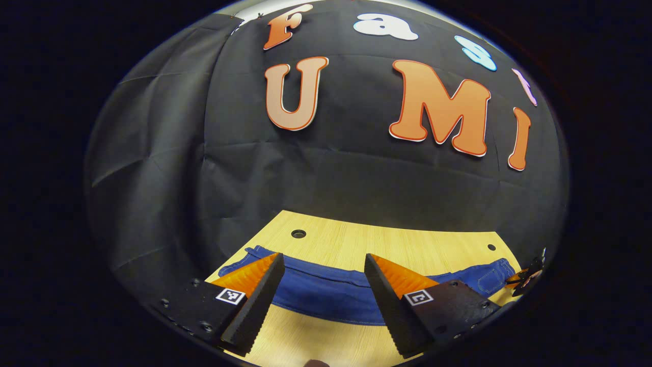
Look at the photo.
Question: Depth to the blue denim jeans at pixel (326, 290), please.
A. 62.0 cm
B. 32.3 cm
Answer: B

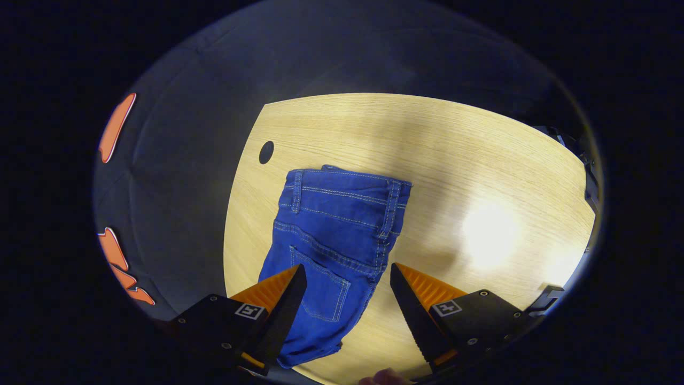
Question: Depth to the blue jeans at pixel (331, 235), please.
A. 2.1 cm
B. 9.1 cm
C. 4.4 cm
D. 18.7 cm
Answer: D

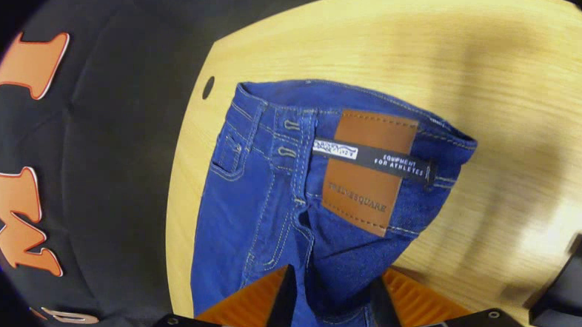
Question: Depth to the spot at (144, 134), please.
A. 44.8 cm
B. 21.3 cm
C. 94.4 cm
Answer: A

